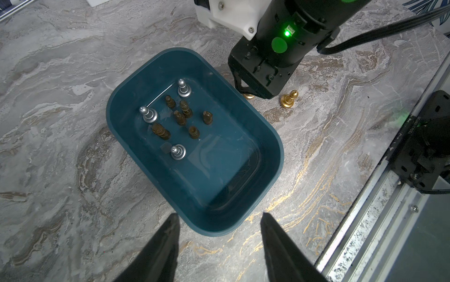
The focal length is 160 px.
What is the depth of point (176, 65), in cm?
26.7
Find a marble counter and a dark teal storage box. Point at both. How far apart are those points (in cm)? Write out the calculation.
Marble counter: pixel (61, 170), depth: about 25.6 cm
Dark teal storage box: pixel (219, 170), depth: about 26.4 cm
Offset in the image plane: about 25.7 cm
Depth offset = 26.4 - 25.6 = 0.8 cm
Total distance = sqrt(offset in the image plane^2 + depth offset^2) = sqrt(25.7^2 + 0.8^2) = 25.7 cm
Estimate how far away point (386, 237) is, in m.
0.25
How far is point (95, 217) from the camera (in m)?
0.24
